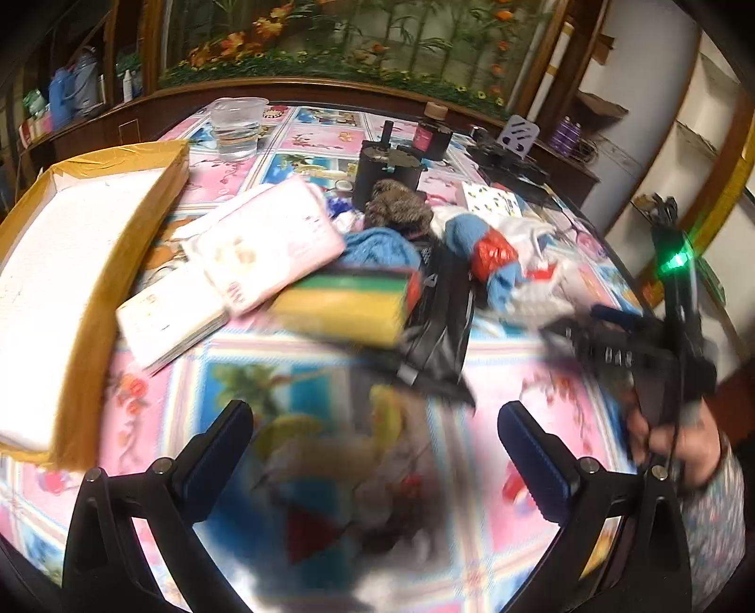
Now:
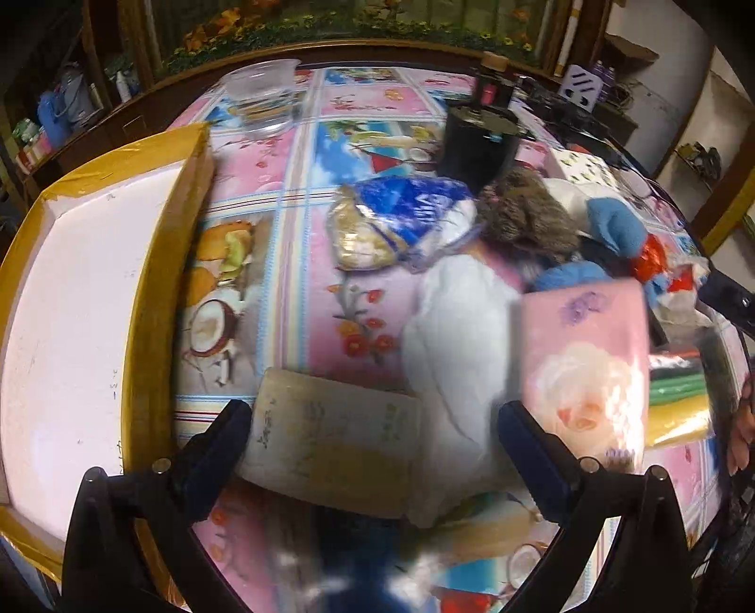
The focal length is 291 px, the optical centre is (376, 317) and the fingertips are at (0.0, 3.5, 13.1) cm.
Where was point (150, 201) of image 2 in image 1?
[134, 194]
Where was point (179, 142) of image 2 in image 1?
[166, 152]
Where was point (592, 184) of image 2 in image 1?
[492, 213]
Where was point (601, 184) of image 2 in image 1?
[502, 214]
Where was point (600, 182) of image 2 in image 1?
[502, 213]
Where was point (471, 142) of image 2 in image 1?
[370, 173]
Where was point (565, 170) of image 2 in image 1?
[468, 201]
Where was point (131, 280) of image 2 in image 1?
[108, 245]
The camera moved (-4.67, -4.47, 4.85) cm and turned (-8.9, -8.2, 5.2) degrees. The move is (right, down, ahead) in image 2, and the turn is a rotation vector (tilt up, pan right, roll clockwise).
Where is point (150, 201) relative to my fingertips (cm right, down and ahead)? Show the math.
Same point in image 1: (134, 194)
Lens distortion: too large to triangulate
Depth ≈ 16.7 cm
Right of the camera ≈ -18.1 cm
Down from the camera ≈ -9.3 cm
Offset = (right, down, depth) − fingertips = (-18.1, -9.3, 16.7) − (0.0, 3.5, 13.1) = (-18.1, -12.8, 3.6) cm
Between the fingers? no
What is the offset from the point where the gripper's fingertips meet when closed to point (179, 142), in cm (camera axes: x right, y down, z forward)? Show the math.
Same point in image 1: (166, 152)
Lens distortion: too large to triangulate
Depth ≈ 16.8 cm
Right of the camera ≈ -16.4 cm
Down from the camera ≈ -14.6 cm
Offset = (right, down, depth) − fingertips = (-16.4, -14.6, 16.8) − (0.0, 3.5, 13.1) = (-16.4, -18.1, 3.7) cm
Between the fingers? no
